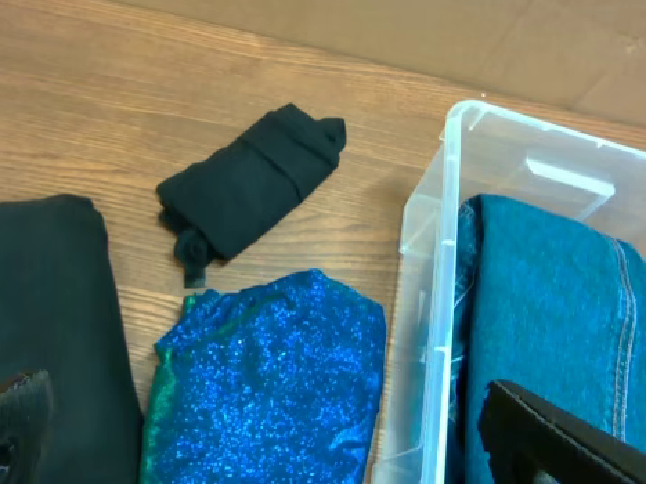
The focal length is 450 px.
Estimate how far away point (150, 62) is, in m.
0.540
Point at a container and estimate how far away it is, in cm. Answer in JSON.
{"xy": [599, 181], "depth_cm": 41.7}
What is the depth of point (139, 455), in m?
0.311
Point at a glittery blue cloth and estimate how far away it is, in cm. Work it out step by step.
Position in the image: (267, 387)
Opposite edges: (155, 376), (382, 376)
Span in the image = 382 - 155 = 227 px
True span ≈ 17.4 cm
Distance from the camera = focal length × true span / span in the image = 450 × 17.4 / 227 = 34.5 cm
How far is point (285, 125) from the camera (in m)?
0.465
